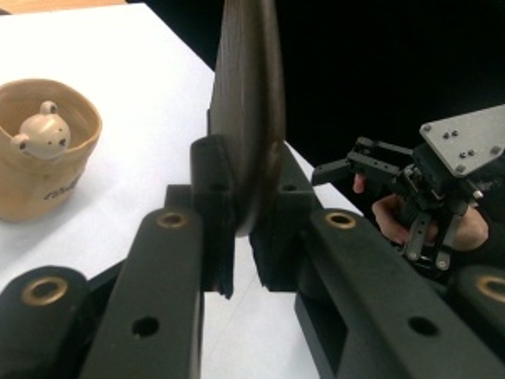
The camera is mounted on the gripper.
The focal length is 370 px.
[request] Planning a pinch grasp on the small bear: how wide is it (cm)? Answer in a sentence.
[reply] The real-world width of the small bear is close to 2.7 cm.
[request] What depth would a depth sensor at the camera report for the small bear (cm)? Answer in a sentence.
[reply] Judging by eye, the small bear is 20.9 cm from the camera.
